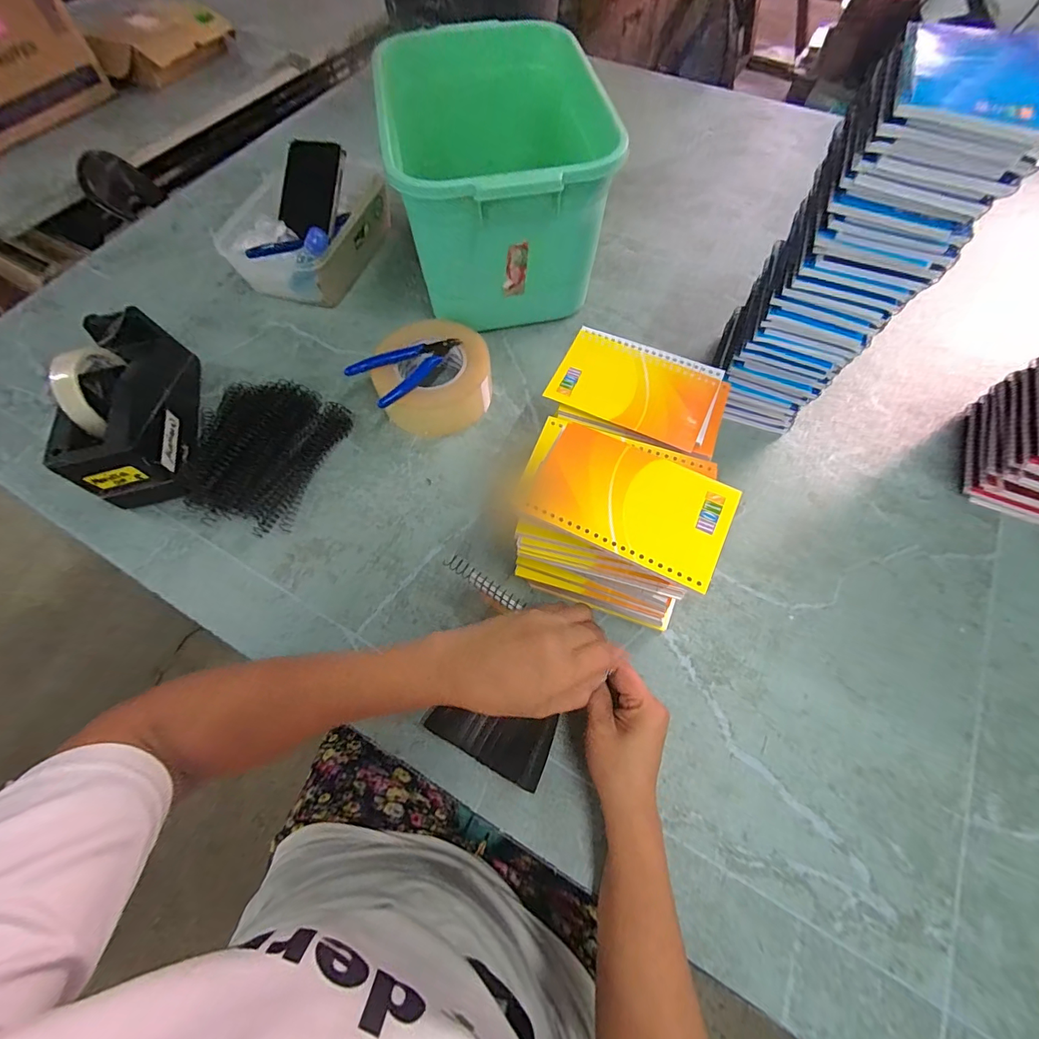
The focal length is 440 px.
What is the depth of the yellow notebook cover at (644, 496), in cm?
30.2
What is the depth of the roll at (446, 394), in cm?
50.9
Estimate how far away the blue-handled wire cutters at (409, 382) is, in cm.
48.7
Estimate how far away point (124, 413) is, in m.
0.427
